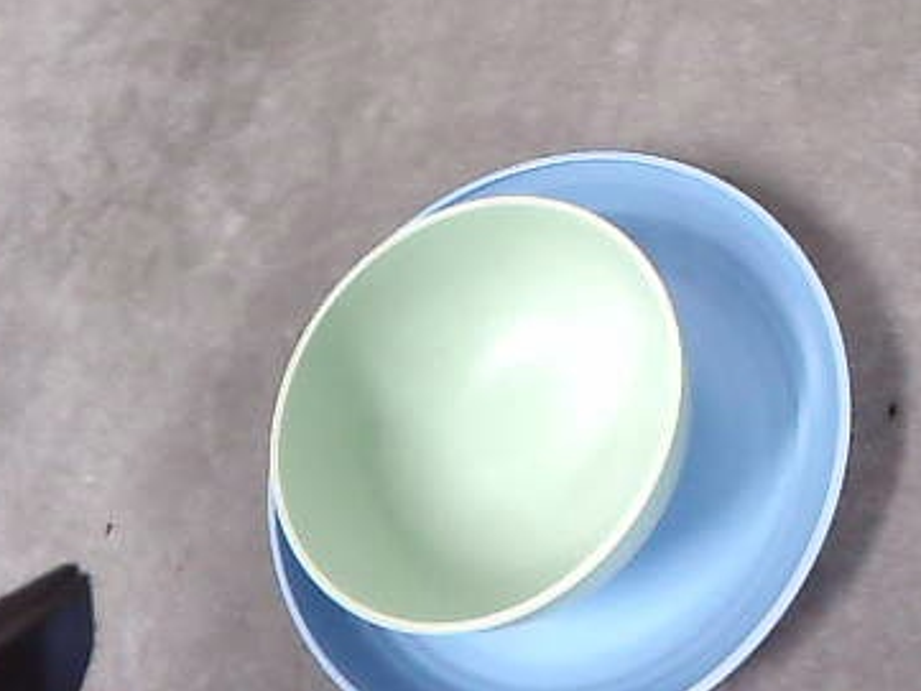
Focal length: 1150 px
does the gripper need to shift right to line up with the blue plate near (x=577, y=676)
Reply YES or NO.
YES
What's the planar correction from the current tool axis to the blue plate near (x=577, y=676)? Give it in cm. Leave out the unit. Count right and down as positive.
(1.8, 14.8)
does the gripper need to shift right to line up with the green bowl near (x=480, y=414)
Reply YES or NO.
NO
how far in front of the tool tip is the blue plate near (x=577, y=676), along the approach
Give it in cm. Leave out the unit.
17.4
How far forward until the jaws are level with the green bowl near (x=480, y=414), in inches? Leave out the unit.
9.7
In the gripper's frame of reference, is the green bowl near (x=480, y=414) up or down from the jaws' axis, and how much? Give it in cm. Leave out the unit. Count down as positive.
9.7
